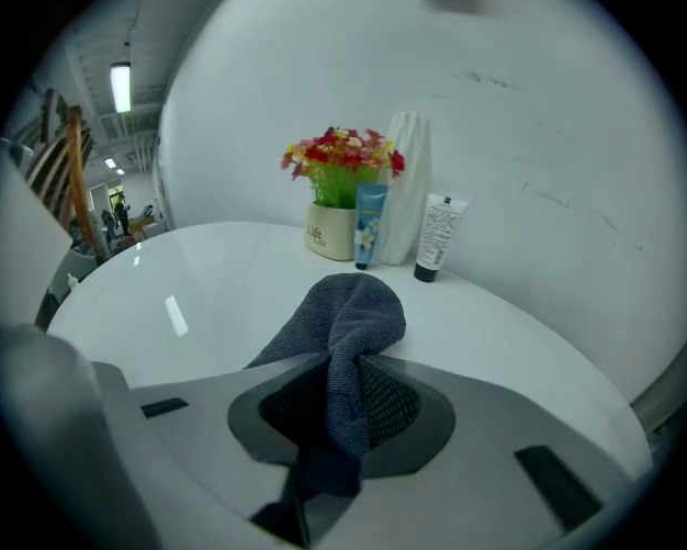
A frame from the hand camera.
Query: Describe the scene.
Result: A gripper holds a dark cloth over a rounded white table set against a scuffed white wall. Colorful flowers in a pot, a white ridged vase and two tubes stand near the wall. To the left, a room with ceiling lights stretches into the background, where people can be seen.
Query: 20 centimeters — is the dark blue cloth at (349, 310) closer than that to the camera?
Result: yes
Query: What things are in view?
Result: A white table with a dark cloth, a pot of artificial-looking flowers, a white ridged vase, a blue tube and a white tube with a black cap, with a wooden slatted object off to the left.
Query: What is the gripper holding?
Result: A dark blue-grey cloth
